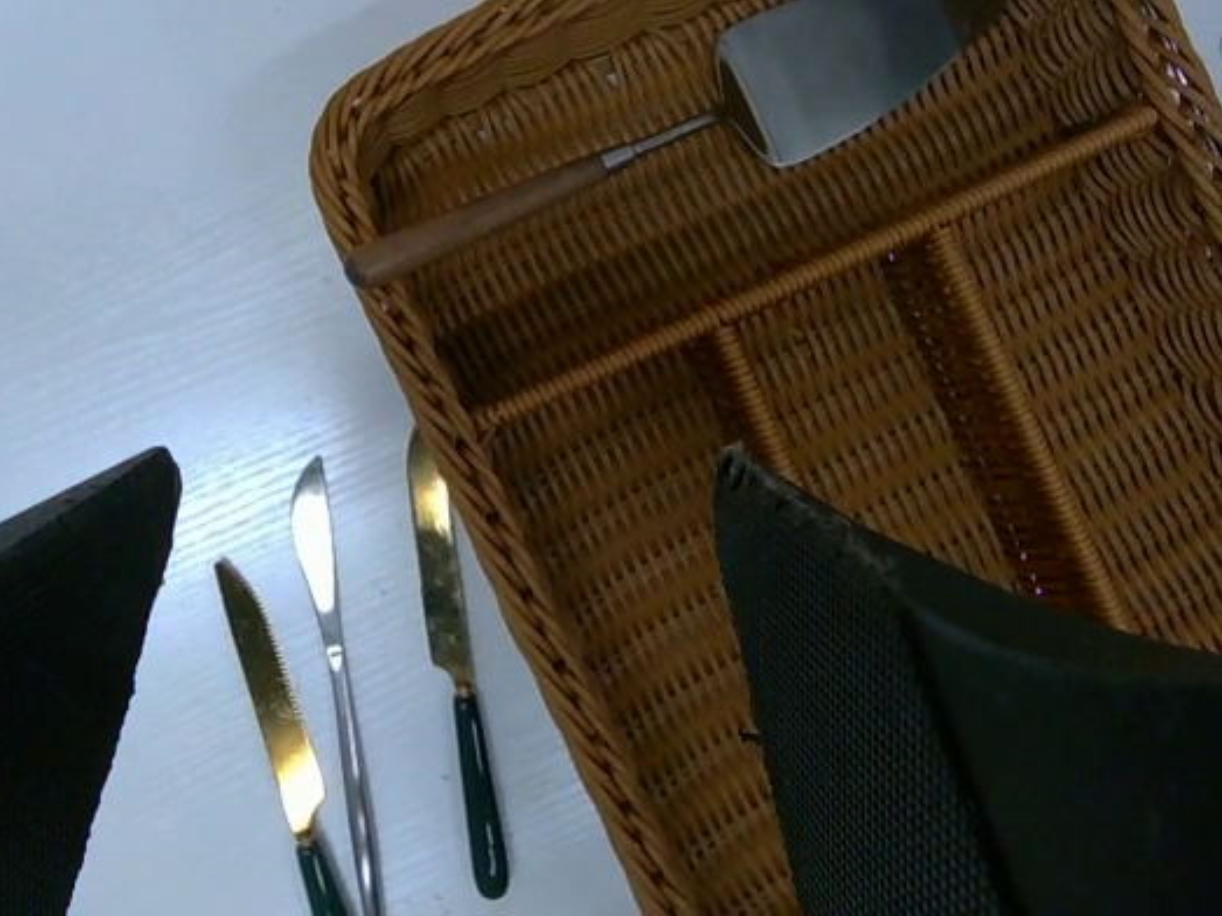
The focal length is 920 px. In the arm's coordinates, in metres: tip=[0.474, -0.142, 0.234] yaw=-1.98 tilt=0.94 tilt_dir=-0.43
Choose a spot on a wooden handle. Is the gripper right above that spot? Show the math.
Wooden handle: at (400, 251)
Where the gripper would land: (444, 438)
Gap right in the picture ≈ -0.015 m
Gap up in the picture ≈ 0.059 m
Picture right, in the arm's axes = (cos(yaw), sin(yaw)) = (cos(-1.98), sin(-1.98)) = (-0.398, -0.917)
Picture up, in the arm's axes = (-sin(yaw), cos(yaw)) = (0.917, -0.398)
Move = gap right × picture right + gap up × picture up = -0.015 × (-0.398, -0.917) + 0.059 × (0.917, -0.398) = (0.060, -0.010) m
Goal = tip + move = (0.474, -0.142) + (0.060, -0.010) = (0.534, -0.152) m
Distance to move = √(0.060² + (-0.010)²) = 0.061 m
Lined up (within 0.02 m)? 0.061 ≥ 0.02, so no
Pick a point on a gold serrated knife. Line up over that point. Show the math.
Gold serrated knife: at (286, 739)
Where the gripper would land: (444, 438)
Gap right in the picture ≈ -0.062 m
Gap up in the picture ≈ -0.122 m
Picture right, in the arm's axes = (cos(yaw), sin(yaw)) = (cos(-1.98), sin(-1.98)) = (-0.398, -0.917)
Picture up, in the arm's axes = (-sin(yaw), cos(yaw)) = (0.917, -0.398)
Move = gap right × picture right + gap up × picture up = -0.062 × (-0.398, -0.917) + (-0.122) × (0.917, -0.398) = (-0.087, 0.105) m
Goal = tip + move = (0.474, -0.142) + (-0.087, 0.105) = (0.387, -0.037) m
Distance to move = √((-0.087)² + 0.105²) = 0.136 m
Lined up before the move (within 0.02 m)? 0.136 ≥ 0.02, so no
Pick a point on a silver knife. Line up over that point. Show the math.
Silver knife: at (314, 508)
Where the gripper would land: (444, 438)
Gap right in the picture ≈ -0.051 m
Gap up in the picture ≈ -0.030 m
Picture right, in the arm's axes = (cos(yaw), sin(yaw)) = (cos(-1.98), sin(-1.98)) = (-0.398, -0.917)
Picture up, in the arm's axes = (-sin(yaw), cos(yaw)) = (0.917, -0.398)
Move = gap right × picture right + gap up × picture up = -0.051 × (-0.398, -0.917) + (-0.030) × (0.917, -0.398) = (-0.007, 0.059) m
Goal = tip + move = (0.474, -0.142) + (-0.007, 0.059) = (0.467, -0.083) m
Distance to move = √((-0.007)² + 0.059²) = 0.059 m
Lined up before the move (within 0.02 m)? 0.059 ≥ 0.02, so no
